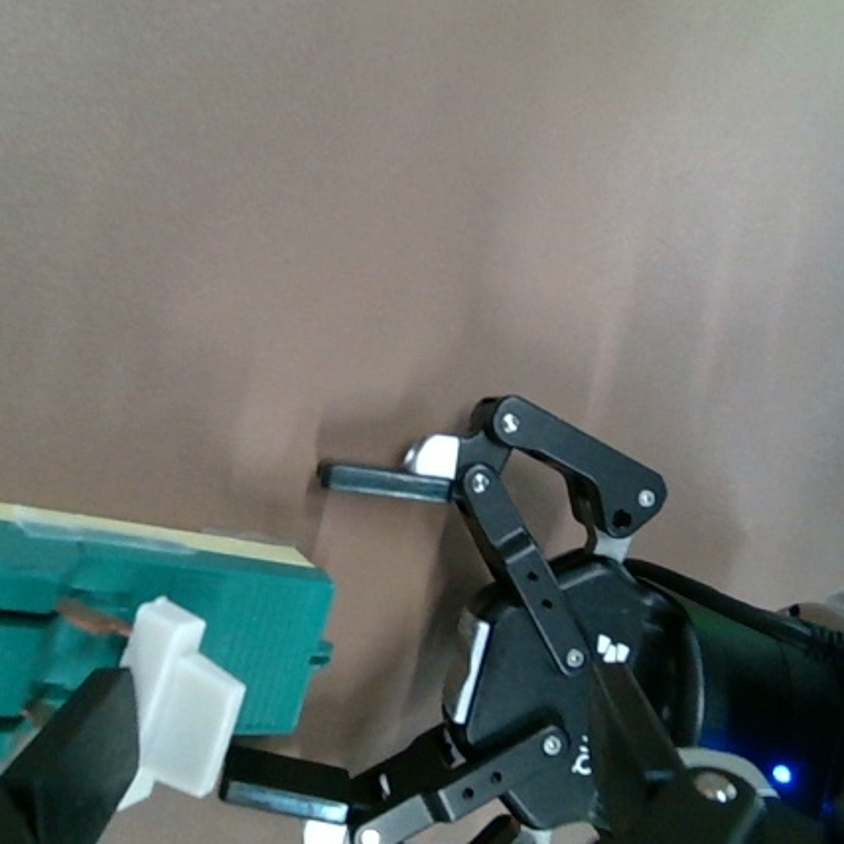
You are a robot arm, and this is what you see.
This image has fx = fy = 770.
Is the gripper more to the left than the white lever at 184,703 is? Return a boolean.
False
